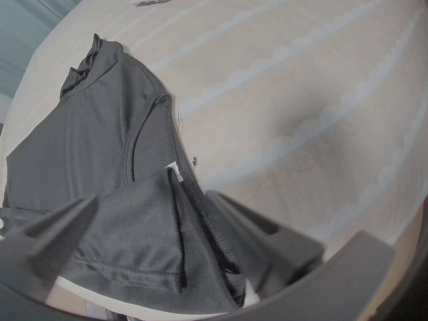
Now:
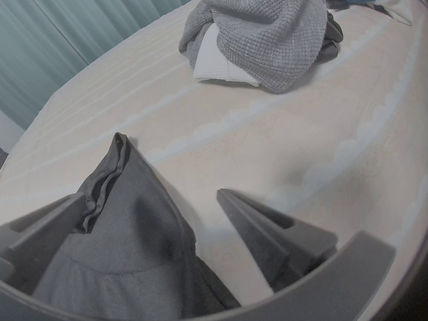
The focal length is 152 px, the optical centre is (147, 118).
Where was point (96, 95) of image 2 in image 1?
[78, 33]
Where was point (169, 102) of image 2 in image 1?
[121, 19]
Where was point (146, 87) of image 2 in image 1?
[110, 16]
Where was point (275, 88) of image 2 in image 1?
[161, 0]
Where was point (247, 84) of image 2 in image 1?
[154, 2]
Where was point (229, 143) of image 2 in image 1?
[141, 24]
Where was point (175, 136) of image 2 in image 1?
[122, 29]
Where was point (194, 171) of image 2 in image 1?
[127, 36]
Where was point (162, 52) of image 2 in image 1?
out of view
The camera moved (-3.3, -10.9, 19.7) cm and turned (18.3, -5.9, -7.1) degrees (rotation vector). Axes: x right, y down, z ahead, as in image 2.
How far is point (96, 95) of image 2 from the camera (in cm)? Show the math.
Match in image 1: (78, 33)
Lens distortion: too large to triangulate
Depth by eye ≈ 41.5 cm
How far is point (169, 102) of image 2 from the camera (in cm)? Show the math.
Match in image 1: (121, 19)
Lens distortion: too large to triangulate
Depth by eye ≈ 19.8 cm
